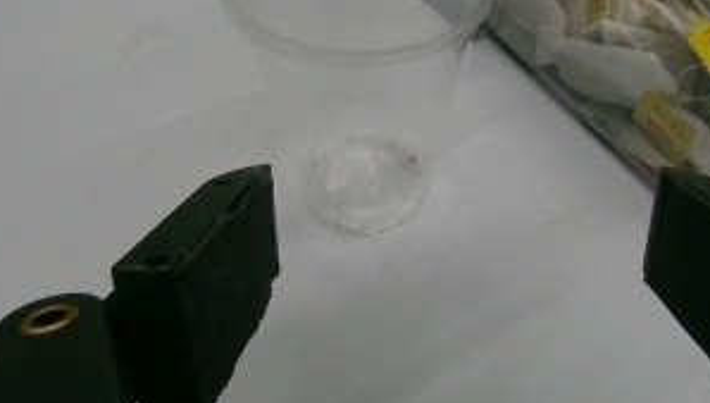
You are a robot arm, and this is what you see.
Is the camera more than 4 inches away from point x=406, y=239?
Yes.
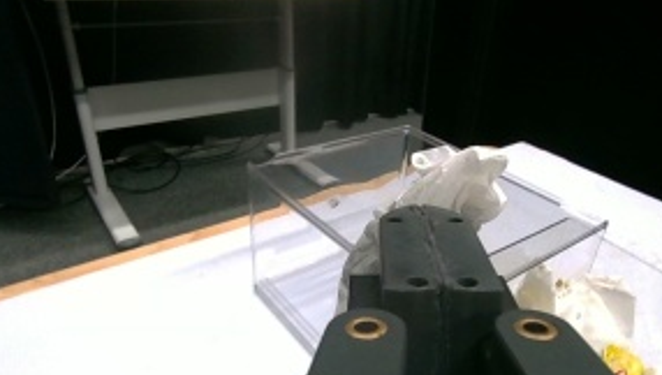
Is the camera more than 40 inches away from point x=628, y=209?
No.
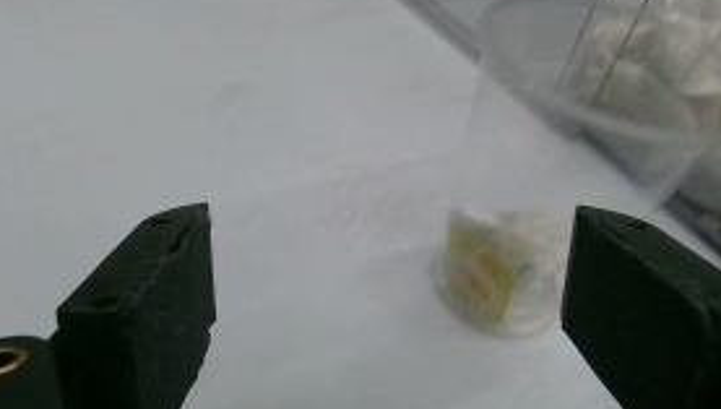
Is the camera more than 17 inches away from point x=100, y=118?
No.
